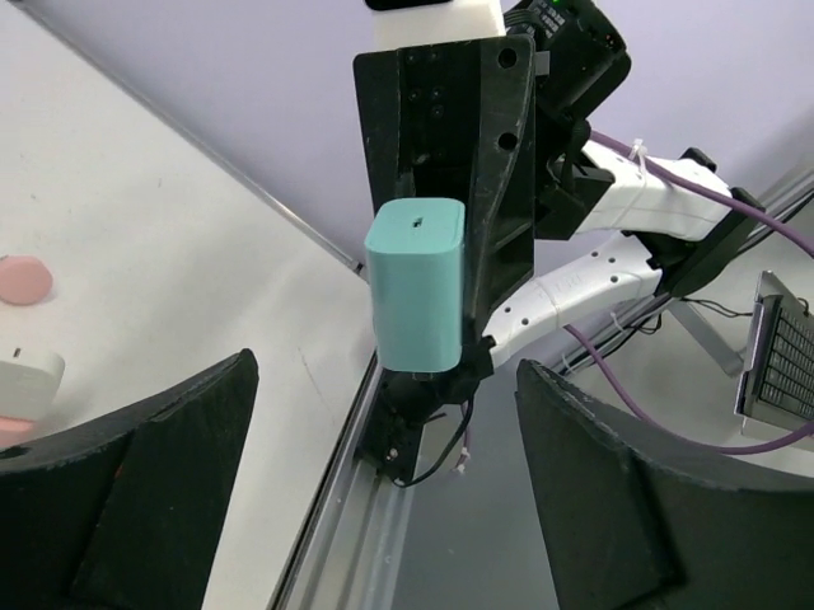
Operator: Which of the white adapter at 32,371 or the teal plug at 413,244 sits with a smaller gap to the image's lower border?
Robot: The white adapter.
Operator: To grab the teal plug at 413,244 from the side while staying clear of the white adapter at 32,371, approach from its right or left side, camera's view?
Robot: Right.
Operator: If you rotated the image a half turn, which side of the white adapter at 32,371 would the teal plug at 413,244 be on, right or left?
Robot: Left.
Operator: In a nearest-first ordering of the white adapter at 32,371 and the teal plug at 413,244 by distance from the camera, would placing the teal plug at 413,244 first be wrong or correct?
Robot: Correct.
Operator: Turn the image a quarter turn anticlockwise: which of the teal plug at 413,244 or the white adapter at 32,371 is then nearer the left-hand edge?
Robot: The teal plug.
